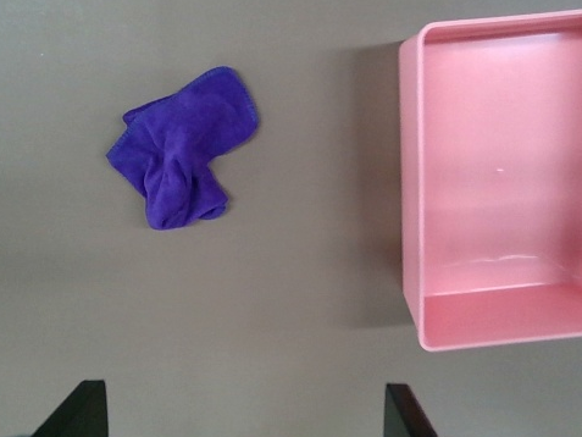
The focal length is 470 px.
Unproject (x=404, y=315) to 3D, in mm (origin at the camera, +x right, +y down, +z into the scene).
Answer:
(142, 122, 593)

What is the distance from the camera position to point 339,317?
1.936 ft

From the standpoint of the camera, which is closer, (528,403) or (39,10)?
(39,10)

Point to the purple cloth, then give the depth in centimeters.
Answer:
(183, 147), 47.5 centimeters

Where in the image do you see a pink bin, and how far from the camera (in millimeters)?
(414,208), 475 millimeters

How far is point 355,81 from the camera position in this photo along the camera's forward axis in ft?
1.650

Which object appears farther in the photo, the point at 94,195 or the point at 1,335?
the point at 1,335

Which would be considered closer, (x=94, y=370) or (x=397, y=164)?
(x=397, y=164)

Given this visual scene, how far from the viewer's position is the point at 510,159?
0.532m

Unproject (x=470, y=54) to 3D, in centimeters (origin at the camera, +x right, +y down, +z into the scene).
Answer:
(18.8, -17.2, 49.6)

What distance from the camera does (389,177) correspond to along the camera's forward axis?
0.536 m

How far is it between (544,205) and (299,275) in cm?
29.7

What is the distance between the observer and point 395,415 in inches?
5.21

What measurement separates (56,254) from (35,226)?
40mm

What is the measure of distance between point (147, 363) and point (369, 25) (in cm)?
48.1

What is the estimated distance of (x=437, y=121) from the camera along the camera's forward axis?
517 millimetres

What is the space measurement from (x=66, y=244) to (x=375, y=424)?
464mm

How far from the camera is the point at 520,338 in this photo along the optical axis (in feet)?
1.612

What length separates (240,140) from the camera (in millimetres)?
511
